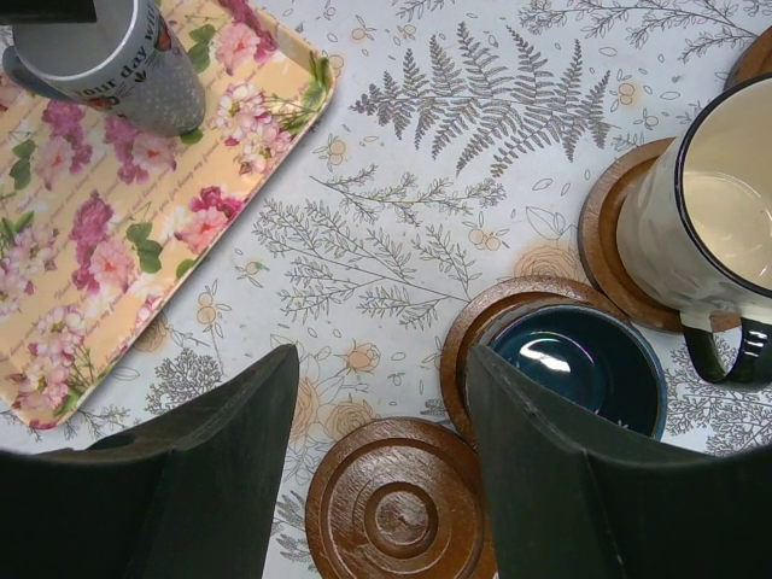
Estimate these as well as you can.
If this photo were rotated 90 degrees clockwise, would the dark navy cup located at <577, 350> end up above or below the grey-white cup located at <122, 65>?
below
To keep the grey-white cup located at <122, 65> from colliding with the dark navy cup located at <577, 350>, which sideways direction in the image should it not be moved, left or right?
right
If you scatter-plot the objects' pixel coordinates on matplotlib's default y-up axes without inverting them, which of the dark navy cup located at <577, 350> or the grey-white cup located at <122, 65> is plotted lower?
the grey-white cup
